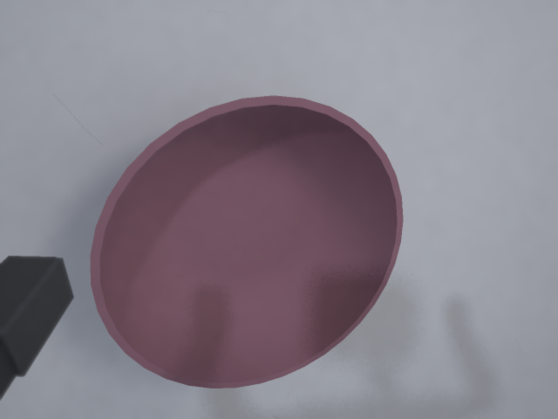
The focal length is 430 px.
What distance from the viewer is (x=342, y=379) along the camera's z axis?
10.32 inches

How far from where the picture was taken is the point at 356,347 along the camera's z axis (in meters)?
0.256

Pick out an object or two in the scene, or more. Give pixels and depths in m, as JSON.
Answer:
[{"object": "bowl", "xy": [246, 242], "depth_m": 0.196}]

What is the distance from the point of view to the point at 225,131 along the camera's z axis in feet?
0.532

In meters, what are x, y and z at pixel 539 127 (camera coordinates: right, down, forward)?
(0.146, -0.046, 0.239)

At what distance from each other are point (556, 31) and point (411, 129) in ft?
0.303

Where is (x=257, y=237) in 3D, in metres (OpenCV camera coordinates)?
(-0.010, 0.013, 0.197)

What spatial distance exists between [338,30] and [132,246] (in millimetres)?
121

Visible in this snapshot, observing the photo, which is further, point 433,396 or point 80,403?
point 433,396

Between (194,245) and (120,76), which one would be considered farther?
(194,245)

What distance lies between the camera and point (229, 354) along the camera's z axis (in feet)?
0.634

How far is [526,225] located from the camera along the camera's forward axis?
26.8cm

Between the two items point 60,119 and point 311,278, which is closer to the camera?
point 60,119

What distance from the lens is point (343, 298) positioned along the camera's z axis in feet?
0.667

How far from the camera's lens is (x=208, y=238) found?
188 mm

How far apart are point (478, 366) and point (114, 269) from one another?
0.890 feet

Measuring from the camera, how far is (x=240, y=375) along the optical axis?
188 mm

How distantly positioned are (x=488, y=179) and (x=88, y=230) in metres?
0.208
